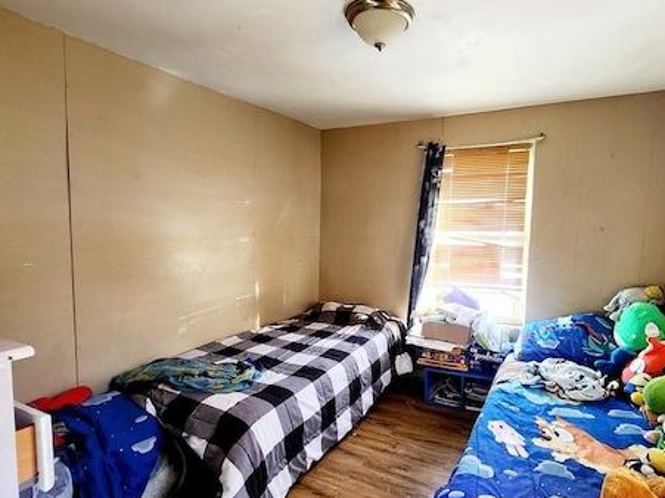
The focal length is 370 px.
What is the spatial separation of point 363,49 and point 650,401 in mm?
2141

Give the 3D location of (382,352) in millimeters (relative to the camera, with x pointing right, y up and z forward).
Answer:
(404, -804, 2781)

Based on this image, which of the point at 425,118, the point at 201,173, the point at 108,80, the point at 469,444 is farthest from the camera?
the point at 425,118

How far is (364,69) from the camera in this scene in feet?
7.01

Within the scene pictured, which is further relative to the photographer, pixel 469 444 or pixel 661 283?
pixel 661 283

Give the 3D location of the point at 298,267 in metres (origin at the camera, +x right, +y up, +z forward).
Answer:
(-0.29, -0.17, 3.43)

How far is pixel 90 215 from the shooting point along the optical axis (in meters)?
2.04

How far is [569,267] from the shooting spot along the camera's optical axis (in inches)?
96.6

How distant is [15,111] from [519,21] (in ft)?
7.32

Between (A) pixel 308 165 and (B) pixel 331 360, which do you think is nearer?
(B) pixel 331 360

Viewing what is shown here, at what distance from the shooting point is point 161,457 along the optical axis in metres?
1.82

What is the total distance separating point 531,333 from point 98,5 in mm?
2911

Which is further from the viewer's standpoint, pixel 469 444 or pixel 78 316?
pixel 78 316

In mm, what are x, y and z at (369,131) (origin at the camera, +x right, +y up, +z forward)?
(356, 1058, 3296)

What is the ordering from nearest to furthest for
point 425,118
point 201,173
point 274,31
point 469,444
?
point 469,444
point 274,31
point 201,173
point 425,118

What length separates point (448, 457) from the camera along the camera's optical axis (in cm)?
216

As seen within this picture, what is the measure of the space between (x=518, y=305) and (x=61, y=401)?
2.84 metres

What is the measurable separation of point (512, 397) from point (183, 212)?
2.22 m

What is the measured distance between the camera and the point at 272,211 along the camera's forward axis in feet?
10.2

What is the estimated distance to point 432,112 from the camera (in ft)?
9.41

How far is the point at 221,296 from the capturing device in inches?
107

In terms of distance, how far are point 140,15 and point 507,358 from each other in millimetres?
2752

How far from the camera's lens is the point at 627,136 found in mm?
2244
